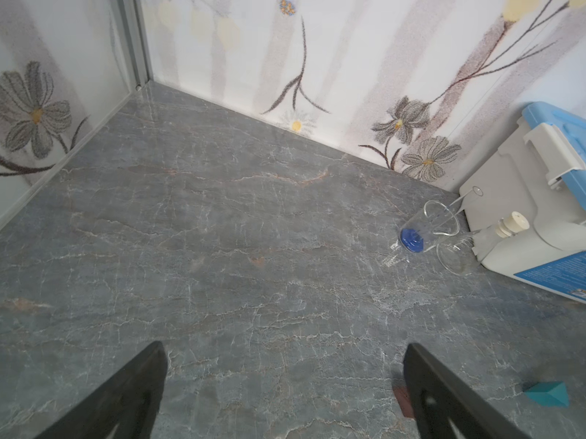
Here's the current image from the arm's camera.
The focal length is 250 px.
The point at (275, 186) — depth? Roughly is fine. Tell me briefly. The point at (275, 186) appears at a camera distance of 40 cm.
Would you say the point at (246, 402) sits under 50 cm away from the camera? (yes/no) Yes
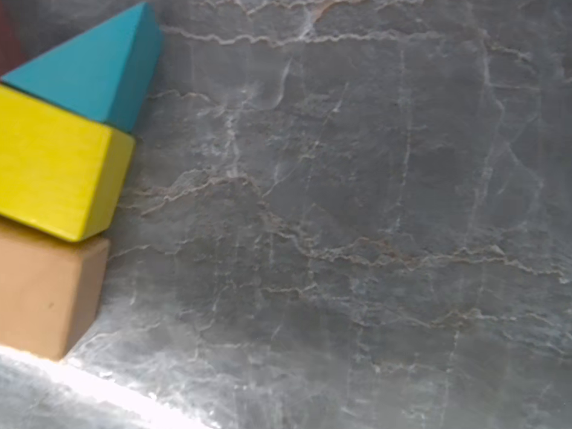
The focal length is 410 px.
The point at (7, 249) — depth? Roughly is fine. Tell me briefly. The point at (7, 249) appears at a camera distance of 9 cm.
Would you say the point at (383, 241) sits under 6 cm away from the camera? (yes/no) No
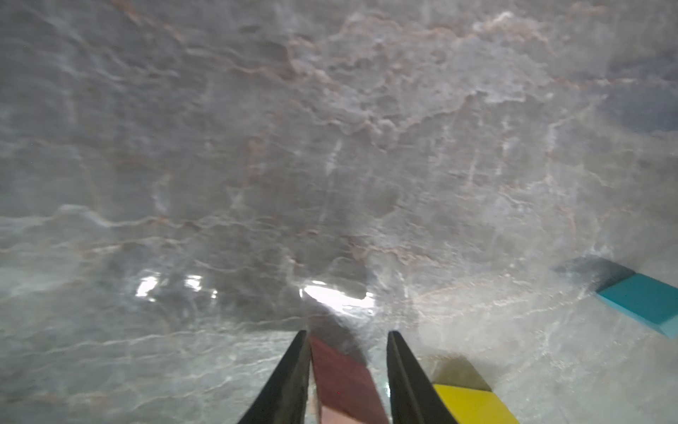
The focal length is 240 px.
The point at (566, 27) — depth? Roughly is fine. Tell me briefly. The point at (566, 27) appears at a camera distance of 9 cm.
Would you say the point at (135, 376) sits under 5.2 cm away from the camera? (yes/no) No
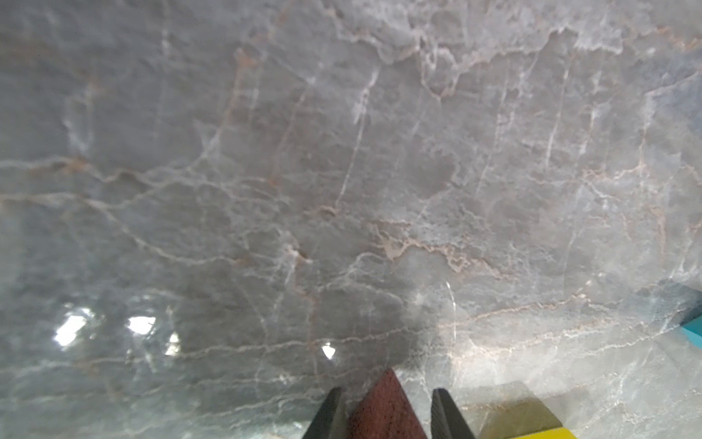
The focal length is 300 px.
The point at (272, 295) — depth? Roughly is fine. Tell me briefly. The point at (272, 295) appears at a camera distance of 8 cm.
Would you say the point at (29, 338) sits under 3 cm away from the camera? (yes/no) No
